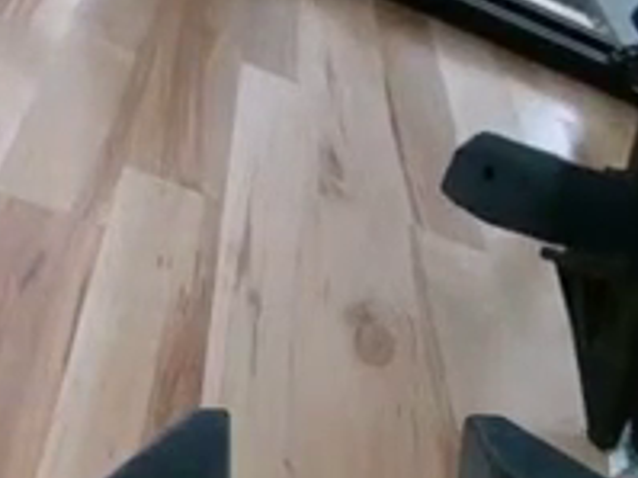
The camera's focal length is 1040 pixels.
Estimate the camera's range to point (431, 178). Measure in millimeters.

544 millimeters

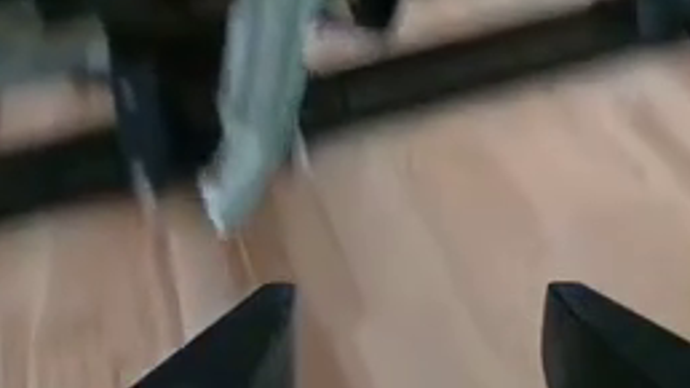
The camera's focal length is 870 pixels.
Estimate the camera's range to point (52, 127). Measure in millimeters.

670 millimeters

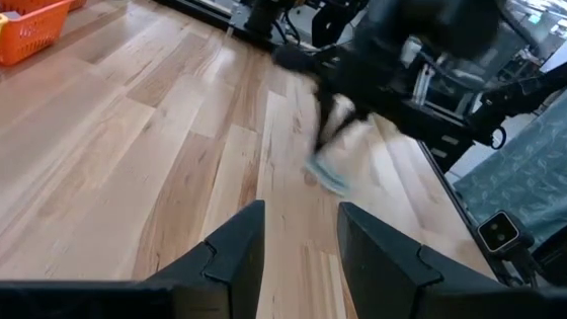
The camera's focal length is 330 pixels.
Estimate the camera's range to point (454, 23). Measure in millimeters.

267 millimeters

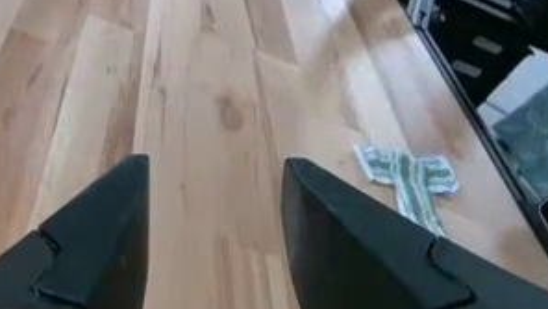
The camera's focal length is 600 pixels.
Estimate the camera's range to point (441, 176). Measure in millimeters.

482 millimeters

